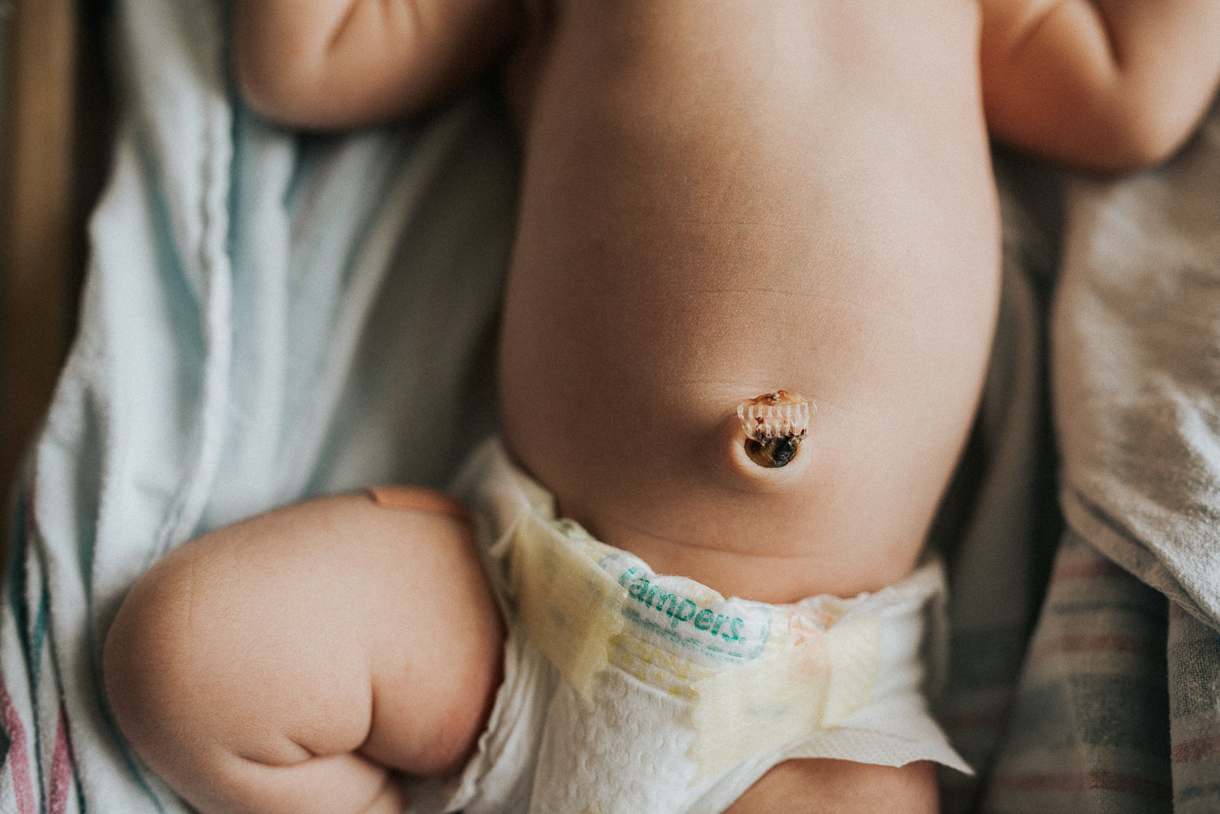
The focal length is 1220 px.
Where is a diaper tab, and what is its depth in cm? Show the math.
Position in the image: (566, 597)
Edges: (529, 514), (590, 697)
Apparent span = √((590 - 529)² + (697 - 514)²) = 193 px
Actual span ≈ 5.2 cm
Distance from the camera = focal length · actual span / apparent span = 1220 · 5.2 / 193 = 32.9 cm
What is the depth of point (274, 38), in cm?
35.5
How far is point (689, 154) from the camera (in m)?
0.324
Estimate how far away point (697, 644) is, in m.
0.314
